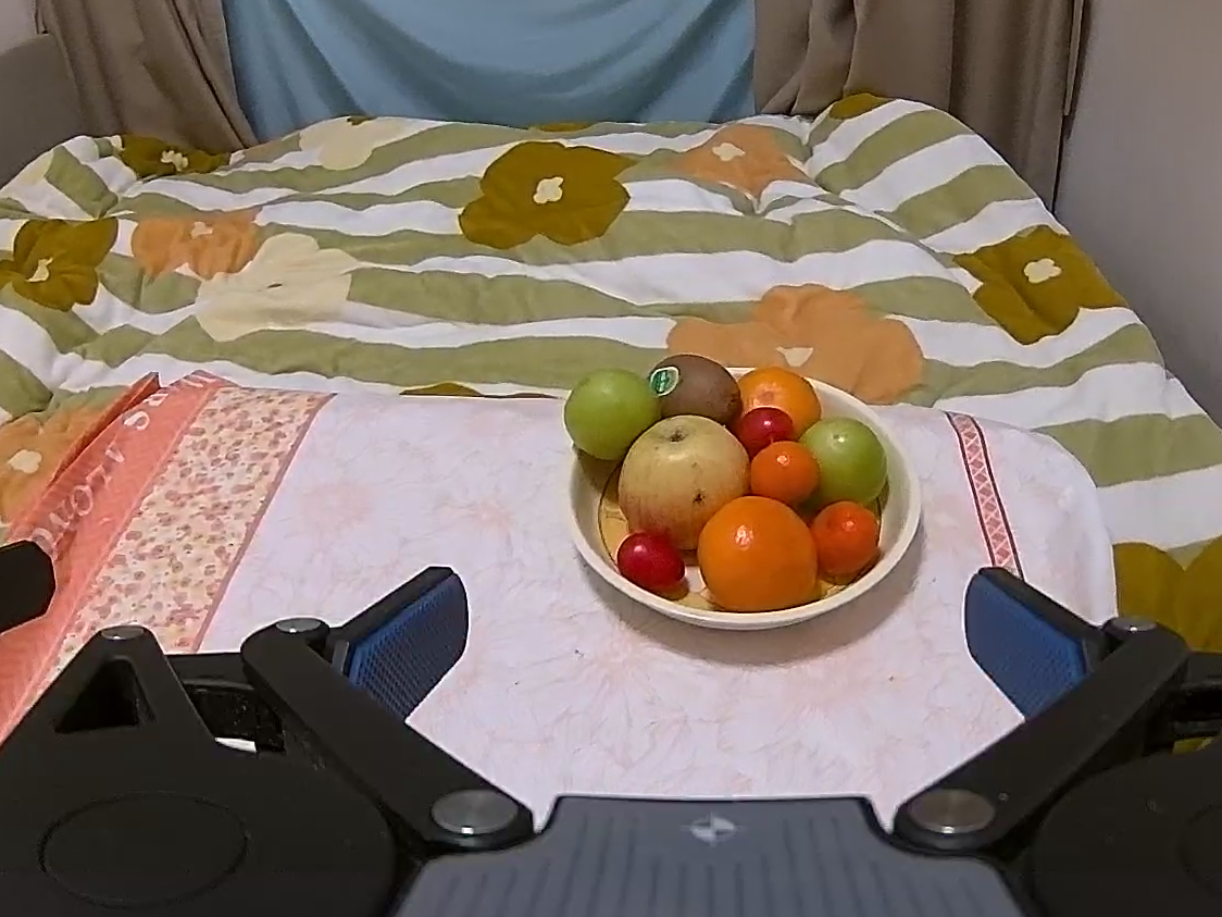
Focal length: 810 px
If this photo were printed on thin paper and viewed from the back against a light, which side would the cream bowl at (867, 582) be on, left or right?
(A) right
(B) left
B
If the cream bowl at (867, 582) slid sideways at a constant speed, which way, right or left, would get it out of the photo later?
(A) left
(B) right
A
